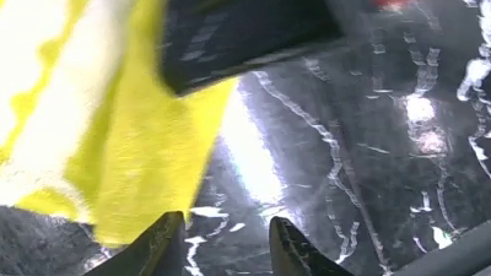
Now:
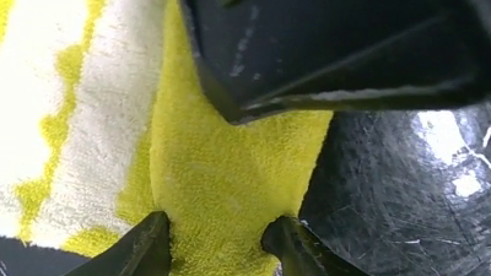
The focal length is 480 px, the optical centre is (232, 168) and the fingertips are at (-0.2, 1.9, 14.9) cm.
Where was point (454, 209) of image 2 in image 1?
[301, 162]
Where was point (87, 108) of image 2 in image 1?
[55, 87]
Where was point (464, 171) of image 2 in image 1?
[307, 136]
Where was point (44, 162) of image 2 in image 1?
[9, 131]
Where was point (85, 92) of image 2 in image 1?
[57, 75]
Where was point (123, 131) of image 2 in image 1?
[82, 106]
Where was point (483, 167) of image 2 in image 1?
[316, 133]
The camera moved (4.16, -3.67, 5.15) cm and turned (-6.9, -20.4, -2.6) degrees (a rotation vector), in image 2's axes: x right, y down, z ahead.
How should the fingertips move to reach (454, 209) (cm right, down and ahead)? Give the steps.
Match in image 1: (301, 162)
Lens distortion: small
Without the rotation = (301, 162) rotated by (6.9, 20.4, 2.6) degrees = (497, 107)
Disparity in y = 107 - 209 = -102 px
Pixels from centre = 107 - 168 = -61 px
Depth = (focal length · move down - pixels from centre · move ahead) / disparity = (480 · (-3.67) - (-61) · 5.15) / (-102) = (-1761.6 - (-314.15)) / (-102) = -1447.45 / (-102) = 14.2 cm
Right of the camera = (x - centre x) · depth / focal length = (454 - 232) · 14.2 / 480 = 6.6 cm
Down from the camera = (y - centre y) · depth / focal length = (209 - 168) · 14.2 / 480 = 1.2 cm
From the fingertips = (right, down, depth) - fingertips = (6.6, 1.2, 14.2) - (-0.2, 1.9, 14.9) = (6.8, -0.7, -0.7) cm
If I closed now, would that point be between the fingertips? no
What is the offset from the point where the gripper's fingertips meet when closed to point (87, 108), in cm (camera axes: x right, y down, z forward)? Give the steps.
Match in image 1: (55, 87)
Lens distortion: small
Without the rotation = (55, 87) rotated by (6.9, 20.4, 2.6) degrees = (236, 29)
Disparity in x = 236 - 87 = 149 px
Pixels from centre = 236 - 232 = 4 px
Depth = (focal length · move right - pixels from centre · move ahead) / disparity = (480 · 4.16 - 4 · 5.15) / 149 = (1996.8 - 20.6) / 149 = 1976.2 / 149 = 13.3 cm
Right of the camera = (x - centre x) · depth / focal length = (87 - 232) · 13.3 / 480 = -4.0 cm
Down from the camera = (y - centre y) · depth / focal length = (108 - 168) · 13.3 / 480 = -1.7 cm
From the fingertips = (right, down, depth) - fingertips = (-4.0, -1.7, 13.3) - (-0.2, 1.9, 14.9) = (-3.8, -3.6, -1.6) cm
If I closed now, would that point be between the fingertips? no
